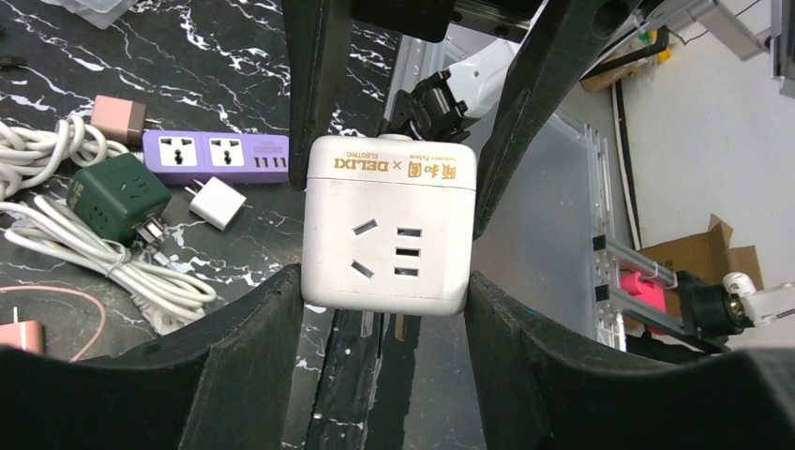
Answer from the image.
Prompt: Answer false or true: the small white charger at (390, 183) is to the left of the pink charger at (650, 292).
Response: True.

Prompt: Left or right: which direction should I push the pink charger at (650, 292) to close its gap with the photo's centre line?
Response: Left.

